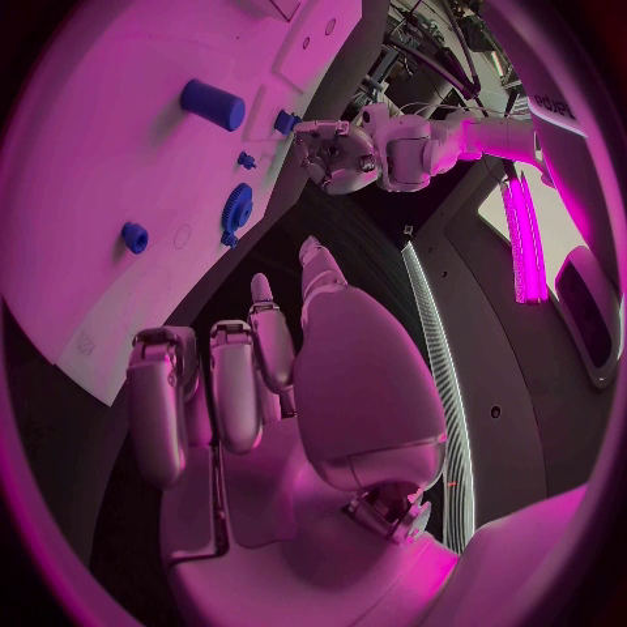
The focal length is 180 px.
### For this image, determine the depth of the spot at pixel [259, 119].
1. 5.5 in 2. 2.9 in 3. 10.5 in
1. 5.5 in

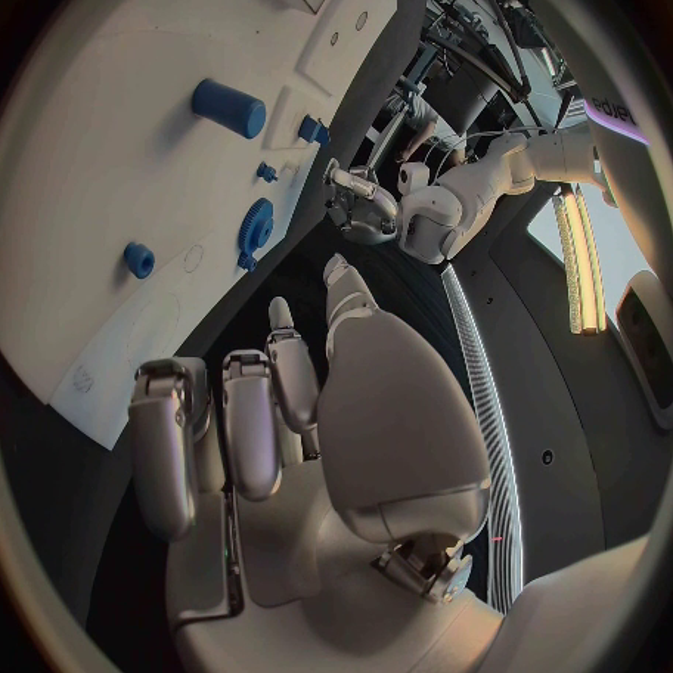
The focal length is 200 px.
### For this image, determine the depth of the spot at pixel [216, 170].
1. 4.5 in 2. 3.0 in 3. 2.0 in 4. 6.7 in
1. 4.5 in

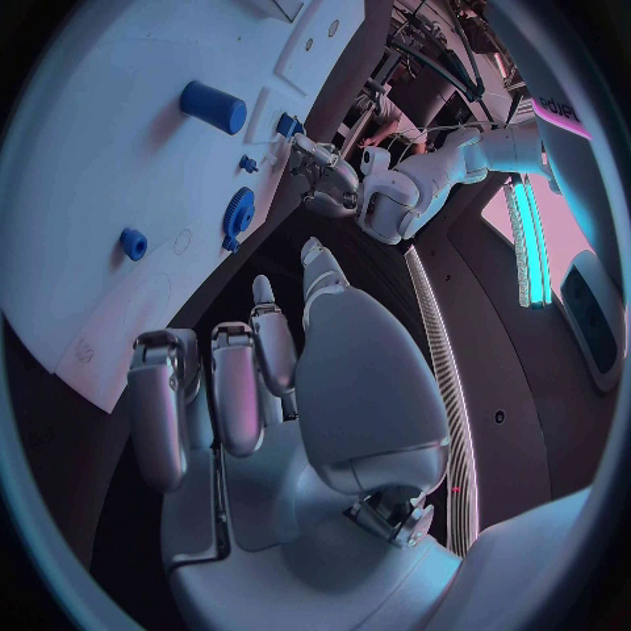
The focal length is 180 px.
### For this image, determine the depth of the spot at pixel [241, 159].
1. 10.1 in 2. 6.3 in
2. 6.3 in

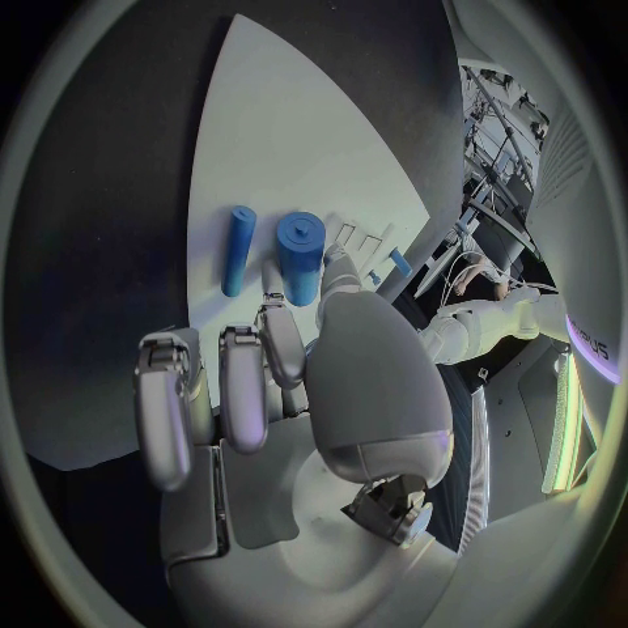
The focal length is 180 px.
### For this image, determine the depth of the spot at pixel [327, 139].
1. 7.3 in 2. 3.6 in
2. 3.6 in

